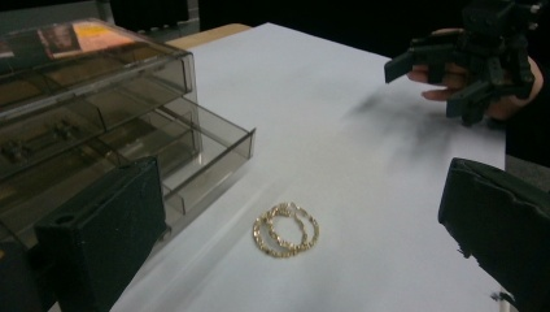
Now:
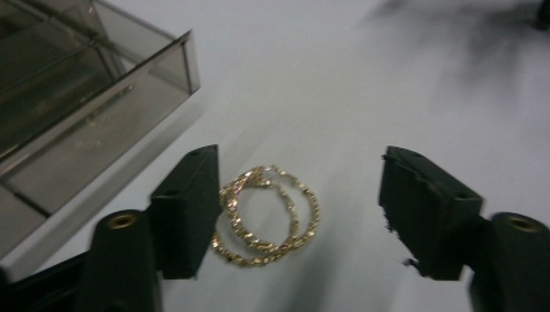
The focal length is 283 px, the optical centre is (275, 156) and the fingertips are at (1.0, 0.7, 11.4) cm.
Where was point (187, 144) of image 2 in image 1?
[239, 189]
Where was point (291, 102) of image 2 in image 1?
[302, 167]
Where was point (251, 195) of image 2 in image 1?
[279, 219]
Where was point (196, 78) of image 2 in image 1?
[252, 152]
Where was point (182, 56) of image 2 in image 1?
[249, 141]
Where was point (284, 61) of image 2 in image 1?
[297, 141]
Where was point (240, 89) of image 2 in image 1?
[270, 158]
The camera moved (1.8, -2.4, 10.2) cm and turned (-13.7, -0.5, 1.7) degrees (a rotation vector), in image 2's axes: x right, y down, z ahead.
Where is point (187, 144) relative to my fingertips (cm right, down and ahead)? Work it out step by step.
Match in image 1: (239, 189)
Lens distortion: small
With the camera's turn undone = (239, 189) rotated by (13.7, 0.5, -1.7) degrees = (241, 122)
Parallax in x = 241 - 187 = 54 px
Pixels from centre = 241 - 275 = -34 px
Depth = (focal length * move right - pixels from centre * move ahead) / parallax = (283 * 1.8 - (-34) * 10.2) / 54 = (509.4 - (-346.8)) / 54 = 856.2 / 54 = 15.9 cm
Right of the camera = (x - centre x) * depth / focal length = (187 - 275) * 15.9 / 283 = -4.9 cm
Down from the camera = (y - centre y) * depth / focal length = (144 - 156) * 15.9 / 283 = -0.7 cm
From the fingertips = (right, down, depth) - fingertips = (-4.9, -0.7, 15.9) - (1.0, 0.7, 11.4) = (-5.9, -1.4, 4.5) cm
Between the fingers? no
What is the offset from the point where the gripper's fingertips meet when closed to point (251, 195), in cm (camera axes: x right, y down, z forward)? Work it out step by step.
Match in image 1: (279, 219)
Lens distortion: small
With the camera's turn undone = (279, 219) rotated by (13.7, 0.5, -1.7) degrees = (282, 150)
Parallax in y = 150 - 195 = -45 px
Pixels from centre = 150 - 156 = -6 px
Depth = (focal length * move down - pixels from centre * move ahead) / parallax = (283 * (-2.4) - (-6) * 10.2) / (-45) = (-679.2 - (-61.2)) / (-45) = -618 / (-45) = 13.7 cm
Right of the camera = (x - centre x) * depth / focal length = (251 - 275) * 13.7 / 283 = -1.2 cm
Down from the camera = (y - centre y) * depth / focal length = (195 - 156) * 13.7 / 283 = 1.9 cm
From the fingertips = (right, down, depth) - fingertips = (-1.2, 1.9, 13.7) - (1.0, 0.7, 11.4) = (-2.2, 1.2, 2.3) cm
Between the fingers? no
